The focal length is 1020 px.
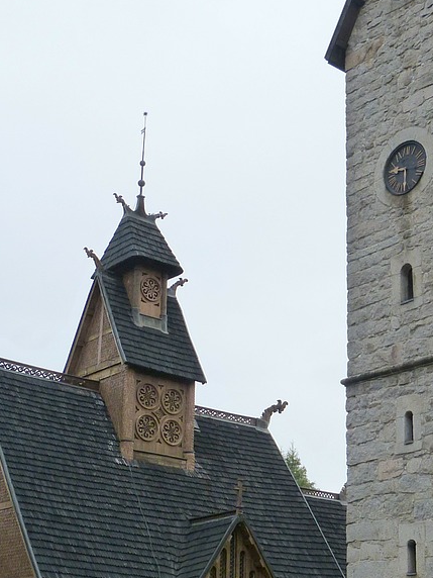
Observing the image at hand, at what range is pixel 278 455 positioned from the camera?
30.7m

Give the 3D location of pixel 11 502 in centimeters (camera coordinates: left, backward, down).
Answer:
(468, -2337, 489)

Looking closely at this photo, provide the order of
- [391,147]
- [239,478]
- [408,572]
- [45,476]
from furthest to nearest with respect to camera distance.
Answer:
[239,478]
[45,476]
[391,147]
[408,572]

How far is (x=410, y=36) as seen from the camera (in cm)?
1967

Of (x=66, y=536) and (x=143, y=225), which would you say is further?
(x=143, y=225)

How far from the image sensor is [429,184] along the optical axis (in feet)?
59.7

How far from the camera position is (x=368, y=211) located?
1941 centimetres

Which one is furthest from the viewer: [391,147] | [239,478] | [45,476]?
[239,478]

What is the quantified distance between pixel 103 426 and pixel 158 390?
1.90 meters

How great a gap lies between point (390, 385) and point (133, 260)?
12.5 meters

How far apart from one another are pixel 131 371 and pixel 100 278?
3223 millimetres

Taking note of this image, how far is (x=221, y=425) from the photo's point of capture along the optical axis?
30.6 metres

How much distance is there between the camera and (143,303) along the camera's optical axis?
94.2 feet

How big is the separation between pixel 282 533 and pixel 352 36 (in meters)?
13.3

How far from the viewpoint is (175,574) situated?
23.6 meters

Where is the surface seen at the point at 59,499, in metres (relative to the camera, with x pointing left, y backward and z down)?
(3.61, -23.40, 4.84)

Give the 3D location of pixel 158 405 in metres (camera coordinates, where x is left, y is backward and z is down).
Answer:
(1.55, -27.60, 3.16)

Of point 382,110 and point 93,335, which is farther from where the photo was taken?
point 93,335

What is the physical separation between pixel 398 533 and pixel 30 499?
373 inches

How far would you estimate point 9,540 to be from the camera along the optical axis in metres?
23.2

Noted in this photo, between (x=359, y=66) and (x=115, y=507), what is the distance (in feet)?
38.0

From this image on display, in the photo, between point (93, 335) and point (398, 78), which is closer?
point (398, 78)

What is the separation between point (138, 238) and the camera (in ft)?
95.1
